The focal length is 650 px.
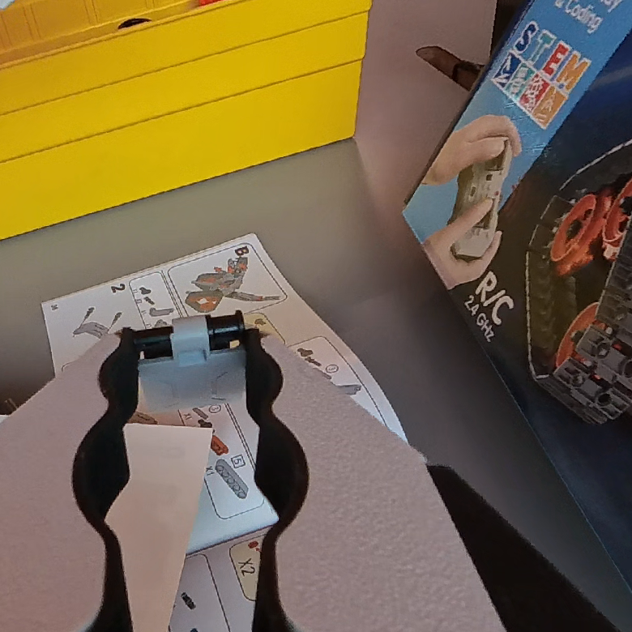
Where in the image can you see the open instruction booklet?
(186, 287)

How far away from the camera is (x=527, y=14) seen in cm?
28.6

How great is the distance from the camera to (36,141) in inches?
14.19

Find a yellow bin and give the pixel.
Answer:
(123,118)

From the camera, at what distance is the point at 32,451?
9.0 cm

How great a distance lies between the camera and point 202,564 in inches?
8.44

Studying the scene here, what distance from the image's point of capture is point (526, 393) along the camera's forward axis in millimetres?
233
